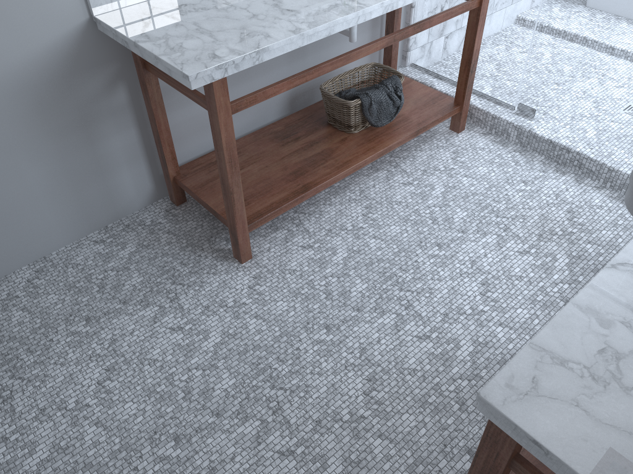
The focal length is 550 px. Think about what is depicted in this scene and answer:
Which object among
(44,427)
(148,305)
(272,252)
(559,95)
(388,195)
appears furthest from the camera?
(559,95)

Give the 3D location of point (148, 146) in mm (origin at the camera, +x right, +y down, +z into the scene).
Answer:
(-727, -391, 2366)

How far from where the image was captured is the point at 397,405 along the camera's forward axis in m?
1.76

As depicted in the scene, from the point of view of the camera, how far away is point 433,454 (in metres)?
1.64

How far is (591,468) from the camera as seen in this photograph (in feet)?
2.77

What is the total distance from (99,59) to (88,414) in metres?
1.26

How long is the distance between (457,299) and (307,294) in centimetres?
57

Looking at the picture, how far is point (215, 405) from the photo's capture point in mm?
1776

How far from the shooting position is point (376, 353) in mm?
1909

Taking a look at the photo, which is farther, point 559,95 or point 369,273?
point 559,95

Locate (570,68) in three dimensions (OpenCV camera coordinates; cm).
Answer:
(209, -139, 451)

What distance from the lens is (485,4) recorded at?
8.09 ft

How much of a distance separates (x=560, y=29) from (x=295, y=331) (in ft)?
13.8

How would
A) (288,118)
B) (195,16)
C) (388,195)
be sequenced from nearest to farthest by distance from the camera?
(195,16), (388,195), (288,118)

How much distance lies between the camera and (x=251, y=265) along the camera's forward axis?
2.23 meters

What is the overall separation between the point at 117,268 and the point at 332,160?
1.03 metres

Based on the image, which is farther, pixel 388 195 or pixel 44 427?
pixel 388 195

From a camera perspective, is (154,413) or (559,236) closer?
(154,413)

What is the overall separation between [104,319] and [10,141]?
28.5 inches

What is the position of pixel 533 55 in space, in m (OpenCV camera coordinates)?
(1.90, -1.58, 4.79)

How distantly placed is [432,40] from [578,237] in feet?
11.8

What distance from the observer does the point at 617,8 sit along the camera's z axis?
15.6 feet

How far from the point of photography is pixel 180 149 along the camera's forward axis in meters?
2.49
